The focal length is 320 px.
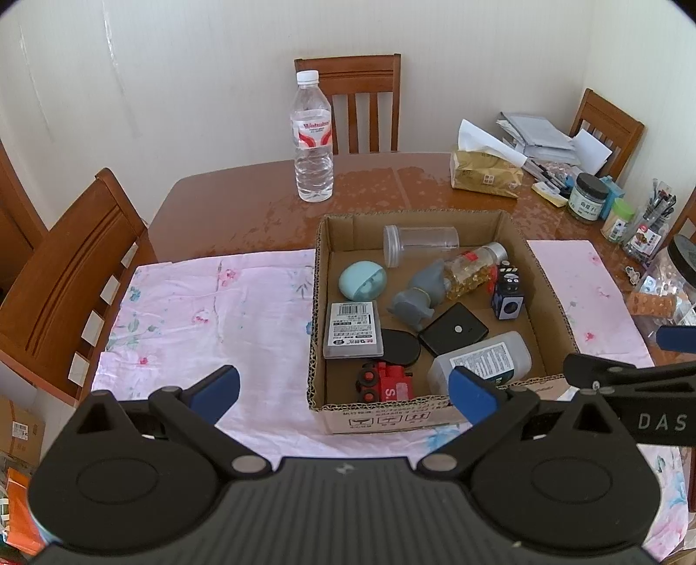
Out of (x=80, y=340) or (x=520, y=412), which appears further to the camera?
(x=80, y=340)

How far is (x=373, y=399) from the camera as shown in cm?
27.0

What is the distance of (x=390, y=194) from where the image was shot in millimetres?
543

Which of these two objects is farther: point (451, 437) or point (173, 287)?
point (173, 287)

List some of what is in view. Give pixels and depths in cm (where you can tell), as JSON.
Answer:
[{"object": "water bottle", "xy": [313, 139]}, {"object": "cardboard box", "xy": [553, 300], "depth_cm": 28.9}, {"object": "pill bottle", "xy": [474, 270], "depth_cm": 34.9}, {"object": "clear jar", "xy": [422, 244]}, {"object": "grey card case", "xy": [353, 329], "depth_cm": 31.1}, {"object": "red toy train", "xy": [387, 383], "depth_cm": 28.0}]

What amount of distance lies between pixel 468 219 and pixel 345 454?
1.048 feet

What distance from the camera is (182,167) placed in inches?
48.40

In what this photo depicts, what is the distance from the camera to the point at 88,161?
1089 mm

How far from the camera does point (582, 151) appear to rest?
1002mm

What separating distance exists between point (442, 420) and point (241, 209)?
46.1cm

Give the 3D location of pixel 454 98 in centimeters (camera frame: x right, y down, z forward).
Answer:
(45.3, -79.7, 110.2)

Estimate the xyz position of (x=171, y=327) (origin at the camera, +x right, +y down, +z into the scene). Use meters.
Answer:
(-0.223, 0.046, 0.374)

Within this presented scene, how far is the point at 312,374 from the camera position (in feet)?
0.822

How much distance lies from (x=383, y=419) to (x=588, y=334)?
0.998 ft

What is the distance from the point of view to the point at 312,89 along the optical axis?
40.2 cm

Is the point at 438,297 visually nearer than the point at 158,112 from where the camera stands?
Yes

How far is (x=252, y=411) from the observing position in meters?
0.303

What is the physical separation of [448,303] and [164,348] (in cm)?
34.9
